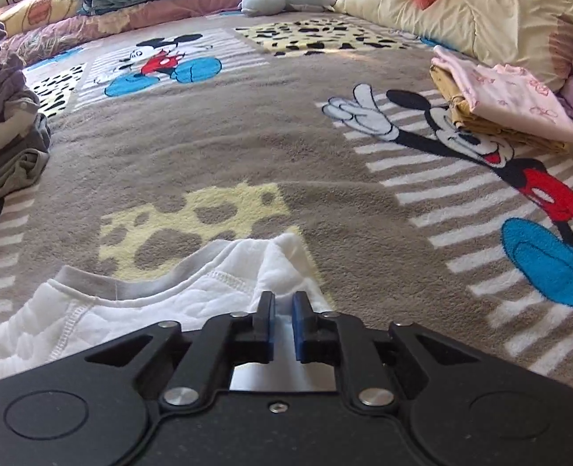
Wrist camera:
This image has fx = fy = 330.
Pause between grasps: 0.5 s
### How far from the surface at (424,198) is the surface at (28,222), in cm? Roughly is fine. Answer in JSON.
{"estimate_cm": 34}

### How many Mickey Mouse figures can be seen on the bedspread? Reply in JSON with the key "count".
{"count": 2}

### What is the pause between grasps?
The pause between grasps is 0.5 s.

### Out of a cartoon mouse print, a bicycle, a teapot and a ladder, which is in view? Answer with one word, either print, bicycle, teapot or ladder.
print

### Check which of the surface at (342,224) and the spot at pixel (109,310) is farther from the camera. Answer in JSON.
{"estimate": "surface at (342,224)"}

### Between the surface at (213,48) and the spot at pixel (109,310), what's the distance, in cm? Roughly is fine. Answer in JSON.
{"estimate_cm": 53}

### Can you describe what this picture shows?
A black two-fingered gripper is over a white garment lying on a grey-brown cartoon-print blanket, with folded fabrics and pillows around it.

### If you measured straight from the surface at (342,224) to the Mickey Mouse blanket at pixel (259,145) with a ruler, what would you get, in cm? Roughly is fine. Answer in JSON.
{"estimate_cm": 11}

